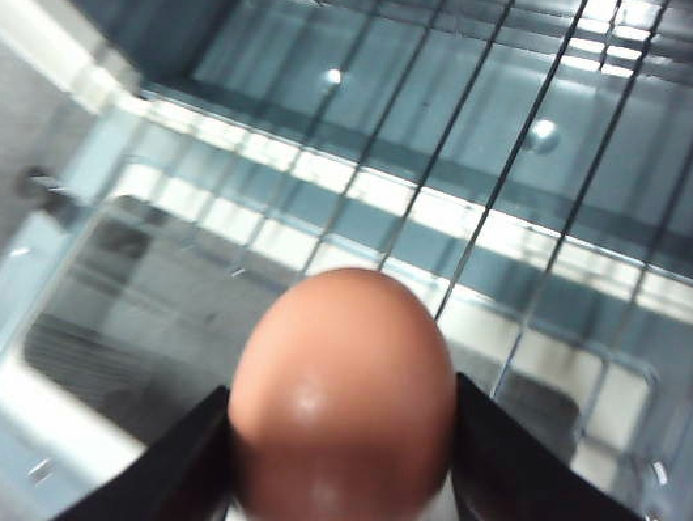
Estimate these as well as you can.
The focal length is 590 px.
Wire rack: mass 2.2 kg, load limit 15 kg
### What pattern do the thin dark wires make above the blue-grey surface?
Roughly parallel lines

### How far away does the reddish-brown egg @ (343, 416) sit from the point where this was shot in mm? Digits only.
93

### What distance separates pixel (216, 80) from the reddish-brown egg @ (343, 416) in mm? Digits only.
248

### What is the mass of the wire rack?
2.2 kg

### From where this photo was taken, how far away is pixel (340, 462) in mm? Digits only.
92

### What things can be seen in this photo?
A brown egg, dark gripper fingers, a wire rack and a blue-grey tray-like structure with a pale frame.

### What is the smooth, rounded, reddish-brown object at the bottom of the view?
An egg

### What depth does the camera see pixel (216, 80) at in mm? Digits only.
301

